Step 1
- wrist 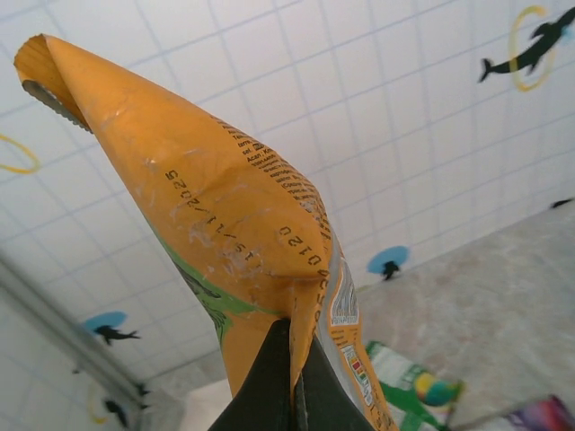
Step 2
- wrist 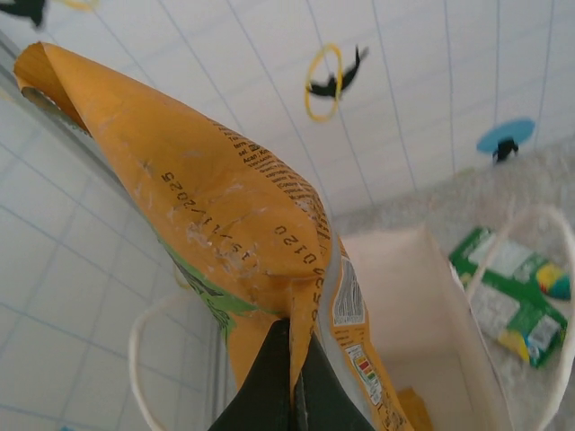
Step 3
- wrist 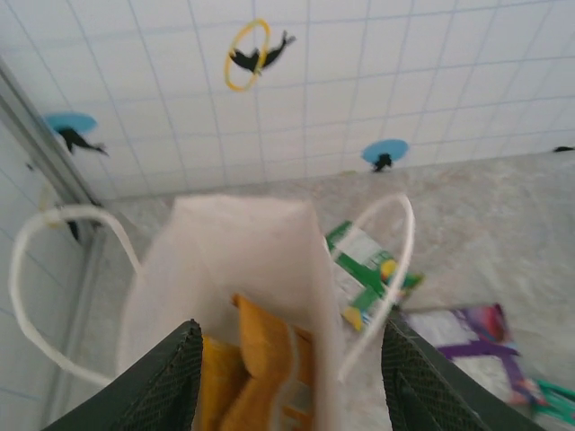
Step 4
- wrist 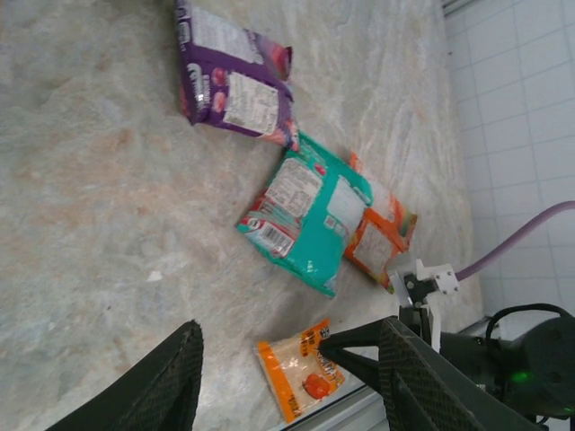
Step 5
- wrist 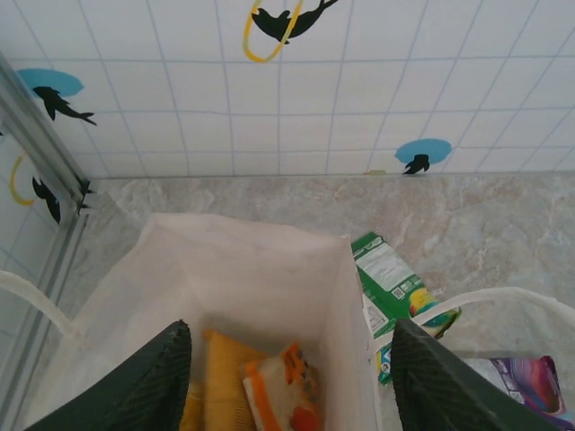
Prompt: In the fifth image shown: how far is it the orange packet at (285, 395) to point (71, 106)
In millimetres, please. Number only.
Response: 452

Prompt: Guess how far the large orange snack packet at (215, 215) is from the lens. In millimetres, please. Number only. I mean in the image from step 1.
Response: 88

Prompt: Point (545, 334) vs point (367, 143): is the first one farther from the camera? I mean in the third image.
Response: no

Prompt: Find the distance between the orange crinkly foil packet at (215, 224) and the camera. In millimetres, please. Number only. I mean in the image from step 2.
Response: 88

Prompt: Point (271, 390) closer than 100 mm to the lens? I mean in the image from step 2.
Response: yes

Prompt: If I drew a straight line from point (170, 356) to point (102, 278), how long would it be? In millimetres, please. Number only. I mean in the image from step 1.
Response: 230

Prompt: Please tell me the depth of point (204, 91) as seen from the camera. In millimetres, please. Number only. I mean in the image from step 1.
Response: 461

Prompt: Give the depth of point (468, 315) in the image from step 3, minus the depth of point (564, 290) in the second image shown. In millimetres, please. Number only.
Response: 84

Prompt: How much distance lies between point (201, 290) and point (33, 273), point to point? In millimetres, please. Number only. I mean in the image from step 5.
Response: 369

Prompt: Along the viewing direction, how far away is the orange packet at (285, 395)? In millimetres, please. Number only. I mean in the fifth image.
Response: 294

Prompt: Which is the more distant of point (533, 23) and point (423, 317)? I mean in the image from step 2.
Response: point (533, 23)

